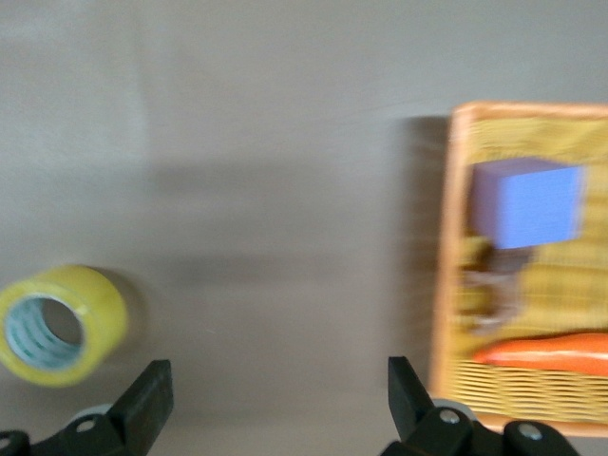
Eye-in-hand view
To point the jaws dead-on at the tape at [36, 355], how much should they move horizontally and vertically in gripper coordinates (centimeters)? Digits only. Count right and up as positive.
-24.6, -8.2
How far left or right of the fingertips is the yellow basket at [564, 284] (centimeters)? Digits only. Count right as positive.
+27.2
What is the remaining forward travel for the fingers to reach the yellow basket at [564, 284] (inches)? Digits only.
7.8
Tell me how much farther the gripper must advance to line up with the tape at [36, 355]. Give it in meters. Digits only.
0.179
